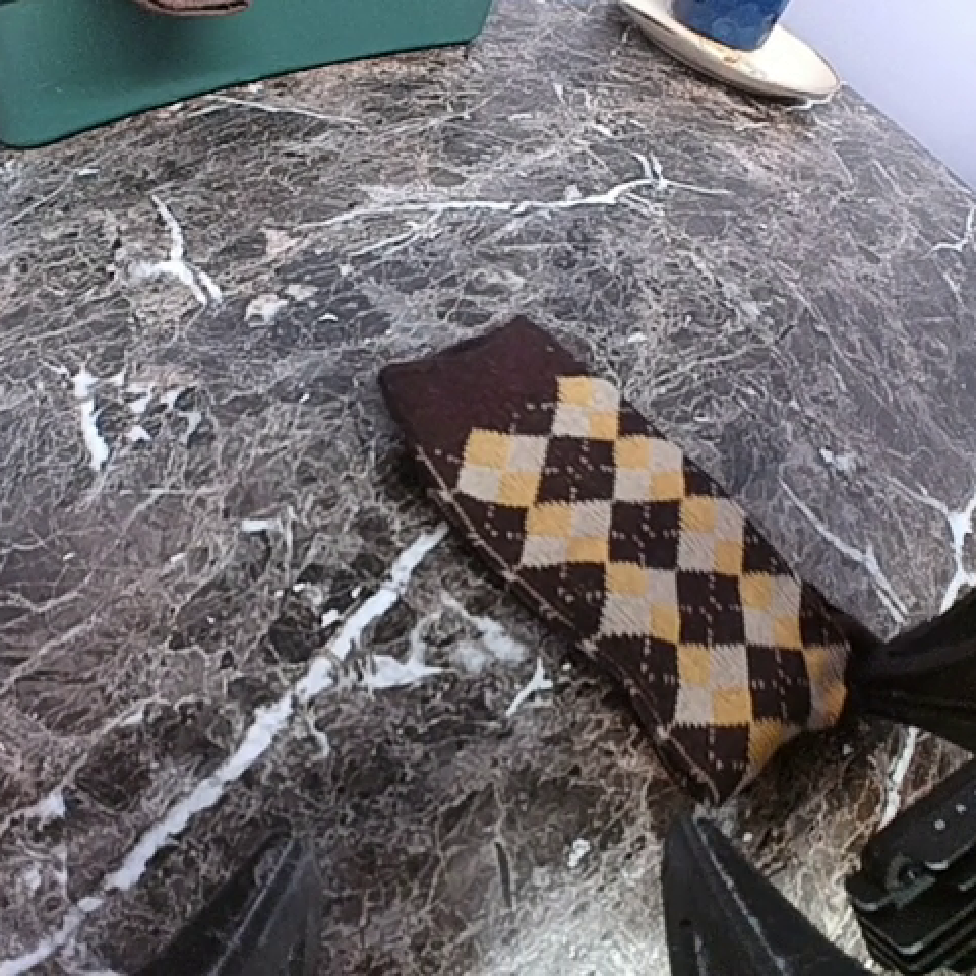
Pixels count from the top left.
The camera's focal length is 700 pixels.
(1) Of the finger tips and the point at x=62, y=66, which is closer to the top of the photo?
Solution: the point at x=62, y=66
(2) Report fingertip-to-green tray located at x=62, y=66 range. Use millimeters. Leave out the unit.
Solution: 317
